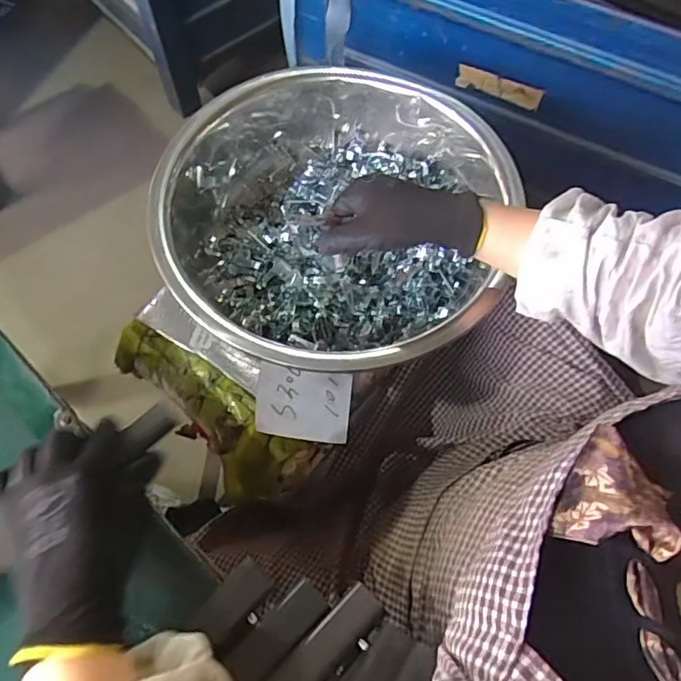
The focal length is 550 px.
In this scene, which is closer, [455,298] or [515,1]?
[455,298]

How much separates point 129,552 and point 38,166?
138.1 centimetres

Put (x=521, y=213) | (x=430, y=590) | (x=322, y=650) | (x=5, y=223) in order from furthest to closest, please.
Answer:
(x=5, y=223)
(x=521, y=213)
(x=430, y=590)
(x=322, y=650)

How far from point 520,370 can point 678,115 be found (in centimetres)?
43.2

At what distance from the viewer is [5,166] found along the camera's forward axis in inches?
56.48

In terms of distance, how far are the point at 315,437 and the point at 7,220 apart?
124.9 cm

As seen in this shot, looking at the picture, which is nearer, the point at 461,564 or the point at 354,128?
the point at 461,564

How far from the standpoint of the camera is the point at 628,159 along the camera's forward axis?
31.75 inches

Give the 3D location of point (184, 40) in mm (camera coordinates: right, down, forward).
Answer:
(-389, -751, 1370)

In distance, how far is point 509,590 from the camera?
0.823ft

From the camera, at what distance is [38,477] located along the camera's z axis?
35.3 cm

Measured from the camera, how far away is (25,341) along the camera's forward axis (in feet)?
3.906

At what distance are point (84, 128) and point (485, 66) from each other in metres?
1.111

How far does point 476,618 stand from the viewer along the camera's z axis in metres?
0.258

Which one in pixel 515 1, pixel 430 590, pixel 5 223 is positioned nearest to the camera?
pixel 430 590

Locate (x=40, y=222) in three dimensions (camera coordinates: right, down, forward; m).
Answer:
(-0.792, -0.312, 1.445)

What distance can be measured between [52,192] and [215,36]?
0.594 m

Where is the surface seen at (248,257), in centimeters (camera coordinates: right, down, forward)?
(-10.6, -9.6, 63.4)

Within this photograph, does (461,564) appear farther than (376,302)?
No

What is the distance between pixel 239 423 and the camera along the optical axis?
583 mm

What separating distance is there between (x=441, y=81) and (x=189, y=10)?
0.826 metres

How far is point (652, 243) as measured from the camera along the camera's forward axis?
414 mm

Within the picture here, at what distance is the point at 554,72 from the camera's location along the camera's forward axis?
2.423 ft
